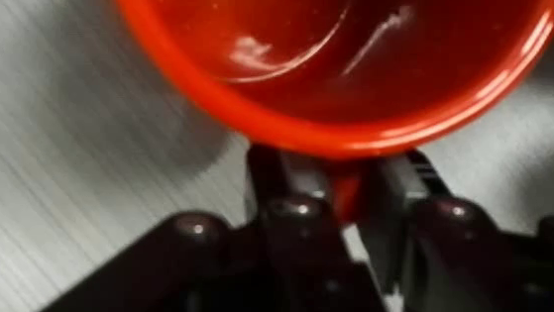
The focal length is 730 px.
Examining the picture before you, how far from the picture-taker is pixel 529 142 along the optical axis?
0.235 metres

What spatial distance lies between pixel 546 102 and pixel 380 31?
68 millimetres

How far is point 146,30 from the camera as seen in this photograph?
0.400ft

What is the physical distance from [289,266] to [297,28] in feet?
0.376

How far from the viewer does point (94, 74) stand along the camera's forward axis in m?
0.206

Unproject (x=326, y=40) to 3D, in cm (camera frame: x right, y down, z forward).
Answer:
(1.4, -3.4, 21.4)

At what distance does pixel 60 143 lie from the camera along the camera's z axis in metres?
0.207

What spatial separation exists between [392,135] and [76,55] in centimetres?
10.6

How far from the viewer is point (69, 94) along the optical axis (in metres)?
0.206

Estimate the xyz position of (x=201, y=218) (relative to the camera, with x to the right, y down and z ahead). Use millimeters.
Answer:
(-13, 10, 121)

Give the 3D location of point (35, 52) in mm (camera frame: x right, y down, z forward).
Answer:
(-70, -30, 202)

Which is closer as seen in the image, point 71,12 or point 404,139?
point 404,139

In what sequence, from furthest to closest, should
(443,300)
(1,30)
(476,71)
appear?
(1,30) → (476,71) → (443,300)

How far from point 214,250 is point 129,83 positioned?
10.5 centimetres

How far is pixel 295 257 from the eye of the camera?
0.115m

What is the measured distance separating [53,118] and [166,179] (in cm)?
3.8

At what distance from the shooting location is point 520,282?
0.107m

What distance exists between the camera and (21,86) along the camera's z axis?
203 mm

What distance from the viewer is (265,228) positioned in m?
0.126

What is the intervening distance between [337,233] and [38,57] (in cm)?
11.9

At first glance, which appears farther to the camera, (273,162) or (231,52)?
(231,52)

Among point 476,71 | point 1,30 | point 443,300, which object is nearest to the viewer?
point 443,300
